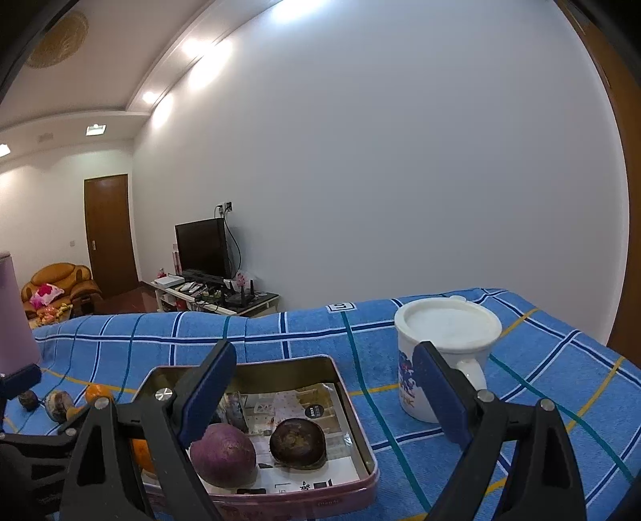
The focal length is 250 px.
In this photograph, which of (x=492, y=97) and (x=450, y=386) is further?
(x=492, y=97)

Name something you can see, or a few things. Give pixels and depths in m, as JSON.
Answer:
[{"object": "purple round fruit", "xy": [222, 455], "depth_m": 0.124}, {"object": "dark brown fruit", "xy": [297, 443], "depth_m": 0.153}]

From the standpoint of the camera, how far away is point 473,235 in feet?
2.996

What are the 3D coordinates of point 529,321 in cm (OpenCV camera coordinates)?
(28.1, 6.1, 24.2)

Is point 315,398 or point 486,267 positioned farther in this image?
point 486,267

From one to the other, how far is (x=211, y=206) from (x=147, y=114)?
261.3 centimetres

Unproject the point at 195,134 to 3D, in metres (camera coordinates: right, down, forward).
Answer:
(-1.217, -1.353, 1.827)

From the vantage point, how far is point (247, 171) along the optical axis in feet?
5.062

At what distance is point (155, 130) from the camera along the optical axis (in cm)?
236.2

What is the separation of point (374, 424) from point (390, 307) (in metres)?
0.160

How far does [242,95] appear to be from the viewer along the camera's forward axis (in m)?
1.427

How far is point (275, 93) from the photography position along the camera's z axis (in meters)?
1.280

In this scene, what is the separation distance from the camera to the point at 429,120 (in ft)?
2.901

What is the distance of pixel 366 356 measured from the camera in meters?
0.273

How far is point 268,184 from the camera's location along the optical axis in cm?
146.8

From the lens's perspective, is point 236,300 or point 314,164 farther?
point 236,300

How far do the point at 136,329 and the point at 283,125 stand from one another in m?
1.443

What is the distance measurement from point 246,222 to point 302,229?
1.618 feet
